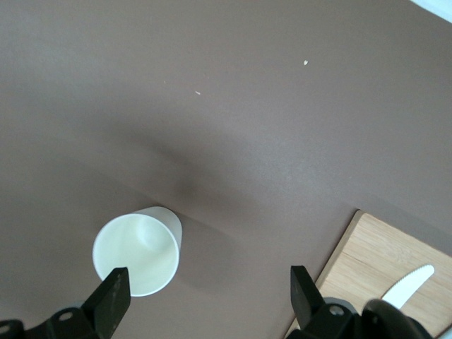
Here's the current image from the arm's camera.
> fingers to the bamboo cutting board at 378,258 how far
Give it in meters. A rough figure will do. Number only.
0.23
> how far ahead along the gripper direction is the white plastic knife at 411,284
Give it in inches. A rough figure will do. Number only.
5
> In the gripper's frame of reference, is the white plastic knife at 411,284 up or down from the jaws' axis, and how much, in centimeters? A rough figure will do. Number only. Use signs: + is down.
8
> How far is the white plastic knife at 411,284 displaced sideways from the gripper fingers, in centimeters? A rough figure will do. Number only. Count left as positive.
-22
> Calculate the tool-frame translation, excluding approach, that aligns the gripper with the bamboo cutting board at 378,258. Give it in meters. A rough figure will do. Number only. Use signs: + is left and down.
-0.18, 0.05
